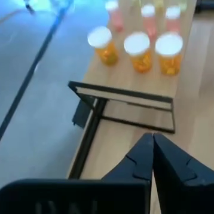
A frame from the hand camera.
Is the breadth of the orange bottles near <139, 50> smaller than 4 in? yes
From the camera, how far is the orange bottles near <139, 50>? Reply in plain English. The orange bottles near <139, 50> sits about 13.4 in away.
